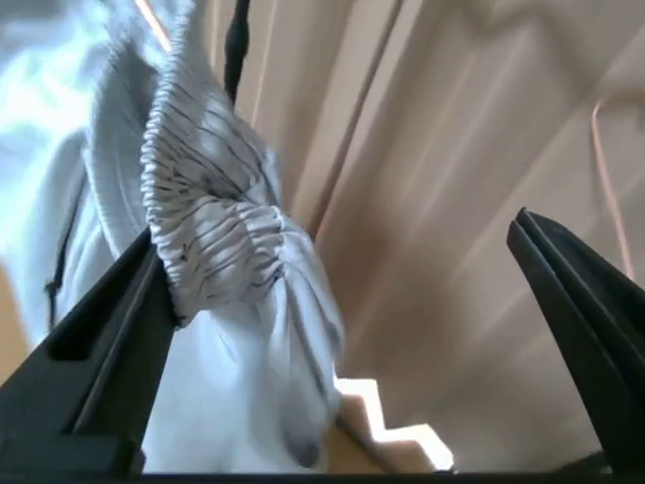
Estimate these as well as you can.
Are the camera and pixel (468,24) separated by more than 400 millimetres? Yep.
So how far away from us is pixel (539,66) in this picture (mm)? Approx. 546 millimetres.
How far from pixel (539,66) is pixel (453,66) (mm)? Approx. 117 millimetres.
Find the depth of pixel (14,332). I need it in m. Approx. 1.094 metres.
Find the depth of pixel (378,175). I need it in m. Approx. 0.803 metres.
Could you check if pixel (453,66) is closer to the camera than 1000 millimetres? Yep.
